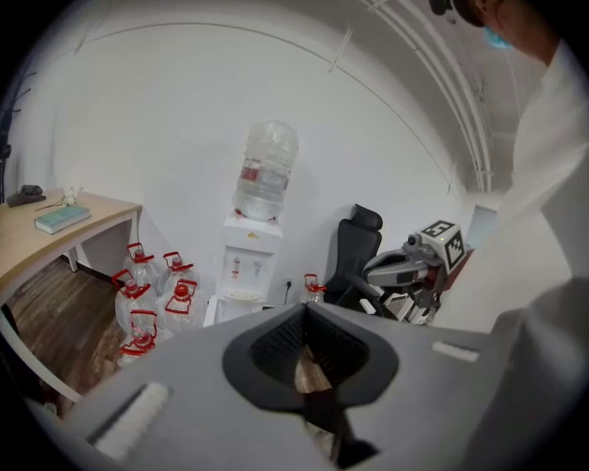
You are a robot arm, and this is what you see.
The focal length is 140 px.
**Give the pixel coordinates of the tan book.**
tan book not visible

**Where in the image can you see the dispenser?**
(247, 270)

